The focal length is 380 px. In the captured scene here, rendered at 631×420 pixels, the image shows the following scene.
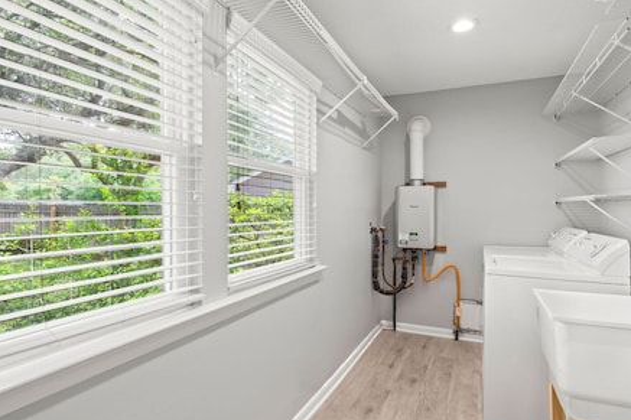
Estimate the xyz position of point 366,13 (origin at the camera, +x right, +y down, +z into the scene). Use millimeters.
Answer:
(293, -1131, 2175)

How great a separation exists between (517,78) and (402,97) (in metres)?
1.06

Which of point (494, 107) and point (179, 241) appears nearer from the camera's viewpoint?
point (179, 241)

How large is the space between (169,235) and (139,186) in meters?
0.23

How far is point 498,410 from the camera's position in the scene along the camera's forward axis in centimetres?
218

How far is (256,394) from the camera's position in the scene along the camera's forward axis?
70.9 inches

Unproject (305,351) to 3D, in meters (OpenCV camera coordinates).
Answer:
(-0.06, 0.87, 2.29)

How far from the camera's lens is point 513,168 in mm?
3480

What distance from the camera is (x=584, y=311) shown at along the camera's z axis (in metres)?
1.79

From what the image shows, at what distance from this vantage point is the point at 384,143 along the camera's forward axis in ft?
13.0

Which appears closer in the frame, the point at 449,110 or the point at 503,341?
the point at 503,341

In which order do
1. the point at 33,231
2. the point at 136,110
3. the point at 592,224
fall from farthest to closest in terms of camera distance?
the point at 592,224
the point at 136,110
the point at 33,231

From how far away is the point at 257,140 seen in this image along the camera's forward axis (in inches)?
75.3

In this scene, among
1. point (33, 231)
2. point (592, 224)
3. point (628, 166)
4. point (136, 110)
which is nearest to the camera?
point (33, 231)

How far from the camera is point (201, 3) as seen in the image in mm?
1434

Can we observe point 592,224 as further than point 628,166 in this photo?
Yes

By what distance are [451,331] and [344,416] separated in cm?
181

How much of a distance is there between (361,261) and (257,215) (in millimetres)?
1625

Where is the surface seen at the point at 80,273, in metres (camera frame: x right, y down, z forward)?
(-0.70, 0.19, 1.13)

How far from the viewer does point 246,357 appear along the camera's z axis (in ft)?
5.67

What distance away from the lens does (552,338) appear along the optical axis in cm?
154

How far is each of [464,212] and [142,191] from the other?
3.13 m

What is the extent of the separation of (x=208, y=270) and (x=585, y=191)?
3.30 metres
